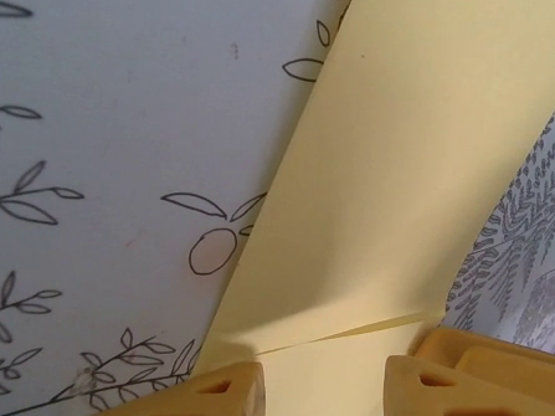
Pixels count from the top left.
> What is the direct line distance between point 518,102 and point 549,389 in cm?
7.3
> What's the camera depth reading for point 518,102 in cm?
12.7
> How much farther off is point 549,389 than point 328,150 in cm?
2.8
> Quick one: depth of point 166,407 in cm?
7.4
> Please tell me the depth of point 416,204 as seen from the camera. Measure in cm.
11.1
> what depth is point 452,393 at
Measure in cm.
7.3
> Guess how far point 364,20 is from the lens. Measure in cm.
7.6
